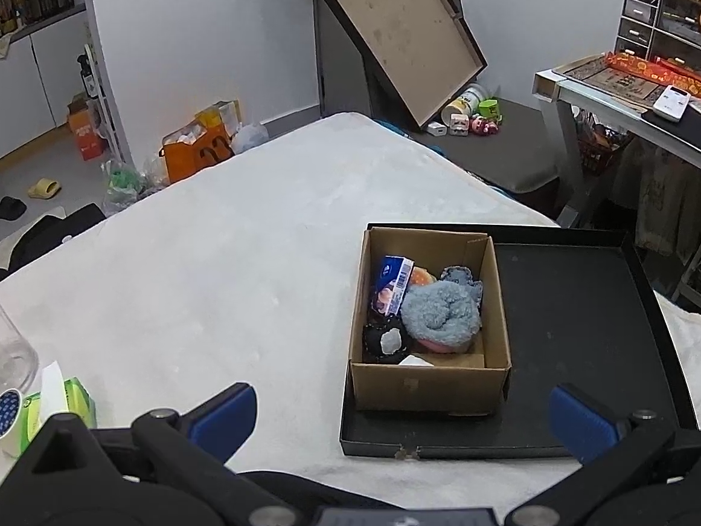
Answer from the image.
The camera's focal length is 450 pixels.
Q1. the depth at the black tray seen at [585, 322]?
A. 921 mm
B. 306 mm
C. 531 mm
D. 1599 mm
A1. C. 531 mm

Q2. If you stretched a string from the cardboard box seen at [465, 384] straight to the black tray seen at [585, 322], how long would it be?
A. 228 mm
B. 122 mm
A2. A. 228 mm

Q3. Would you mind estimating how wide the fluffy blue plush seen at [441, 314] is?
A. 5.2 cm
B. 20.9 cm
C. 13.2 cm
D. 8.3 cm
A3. D. 8.3 cm

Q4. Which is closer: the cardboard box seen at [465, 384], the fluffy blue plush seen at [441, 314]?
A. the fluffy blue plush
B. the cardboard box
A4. B. the cardboard box

